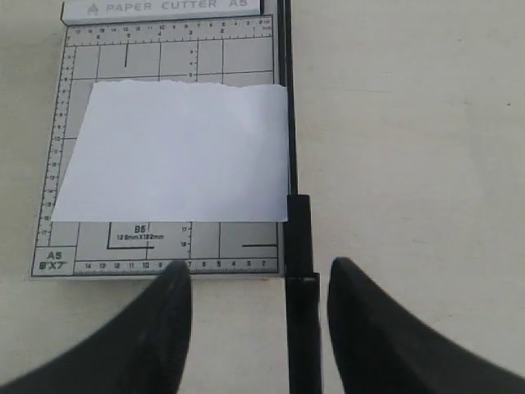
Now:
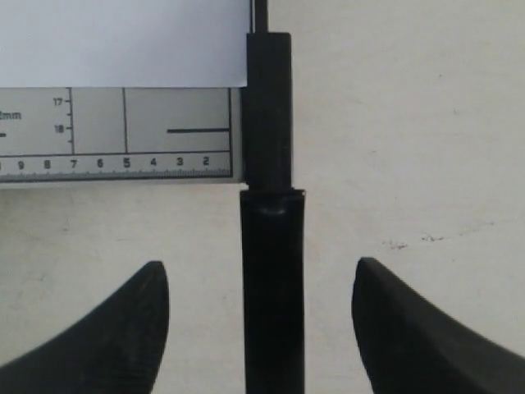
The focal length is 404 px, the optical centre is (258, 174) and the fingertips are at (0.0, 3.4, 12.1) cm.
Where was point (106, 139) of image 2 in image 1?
[208, 250]
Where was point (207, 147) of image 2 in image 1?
[264, 255]
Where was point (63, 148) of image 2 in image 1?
[184, 255]
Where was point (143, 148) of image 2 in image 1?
[228, 256]
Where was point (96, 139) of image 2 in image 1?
[203, 250]
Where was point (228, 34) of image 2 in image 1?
[275, 194]
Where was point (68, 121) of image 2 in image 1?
[189, 239]
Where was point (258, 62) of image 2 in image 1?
[293, 209]
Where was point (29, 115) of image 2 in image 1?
[168, 236]
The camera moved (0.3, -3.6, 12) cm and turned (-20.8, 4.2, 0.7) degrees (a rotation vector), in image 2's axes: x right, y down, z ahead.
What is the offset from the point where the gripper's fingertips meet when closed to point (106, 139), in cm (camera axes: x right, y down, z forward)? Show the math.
Same point in image 1: (208, 250)
Lens distortion: small
Without the rotation = (208, 250) rotated by (20.8, -4.2, -0.7) degrees = (177, 102)
Parallax in x = 177 - 106 = 71 px
Pixels from centre = 177 - 258 = -81 px
Depth = (focal length * move right - pixels from centre * move ahead) / parallax = (404 * 0.3 - (-81) * 12) / 71 = (121.2 - (-972)) / 71 = 1093.2 / 71 = 15.4 cm
Right of the camera = (x - centre x) * depth / focal length = (106 - 258) * 15.4 / 404 = -5.8 cm
Down from the camera = (y - centre y) * depth / focal length = (139 - 174) * 15.4 / 404 = -1.3 cm
Offset = (right, down, depth) - fingertips = (-5.8, -1.3, 15.4) - (0.0, 3.4, 12.1) = (-5.8, -4.7, 3.3) cm
Between the fingers? no
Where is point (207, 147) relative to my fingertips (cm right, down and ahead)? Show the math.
Same point in image 1: (264, 255)
Lens distortion: small
Without the rotation = (264, 255) rotated by (20.8, -4.2, -0.7) degrees = (234, 107)
Parallax in y = 107 - 147 = -40 px
Pixels from centre = 107 - 174 = -67 px
Depth = (focal length * move down - pixels from centre * move ahead) / parallax = (404 * (-3.6) - (-67) * 12) / (-40) = (-1454.4 - (-804)) / (-40) = -650.4 / (-40) = 16.3 cm
Right of the camera = (x - centre x) * depth / focal length = (207 - 258) * 16.3 / 404 = -2.1 cm
Down from the camera = (y - centre y) * depth / focal length = (147 - 174) * 16.3 / 404 = -1.1 cm
Offset = (right, down, depth) - fingertips = (-2.1, -1.1, 16.3) - (0.0, 3.4, 12.1) = (-2.1, -4.5, 4.2) cm
Between the fingers? no
